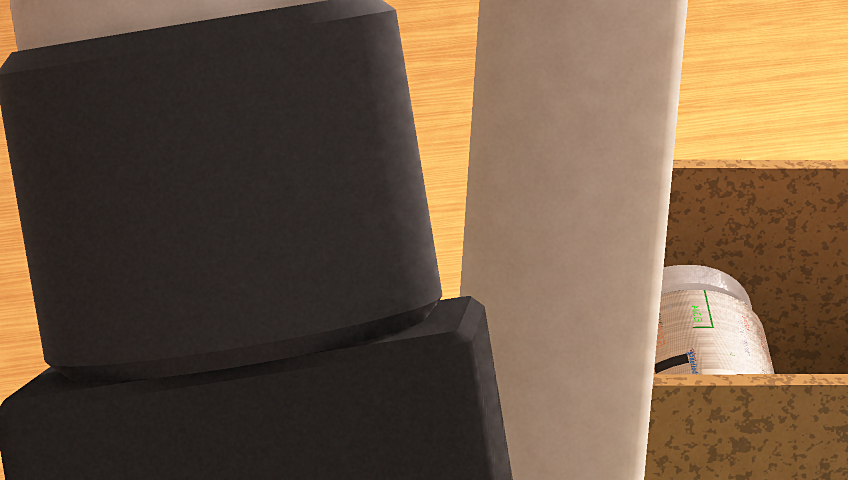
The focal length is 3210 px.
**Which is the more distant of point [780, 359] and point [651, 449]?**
point [780, 359]

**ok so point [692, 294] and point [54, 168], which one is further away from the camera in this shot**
point [692, 294]

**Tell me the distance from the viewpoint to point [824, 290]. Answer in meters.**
1.4

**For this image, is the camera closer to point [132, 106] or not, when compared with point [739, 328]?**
Yes.

